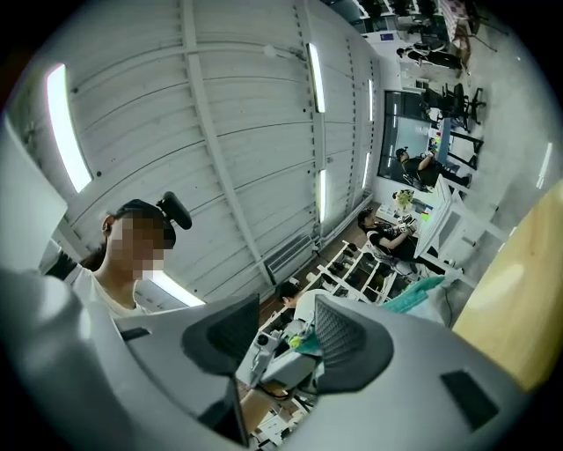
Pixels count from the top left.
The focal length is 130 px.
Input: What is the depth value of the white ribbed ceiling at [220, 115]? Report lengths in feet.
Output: Roughly 4.1 ft
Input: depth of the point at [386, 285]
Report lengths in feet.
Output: Roughly 7.1 ft
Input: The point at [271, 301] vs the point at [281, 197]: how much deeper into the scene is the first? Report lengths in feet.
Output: Roughly 2.0 ft
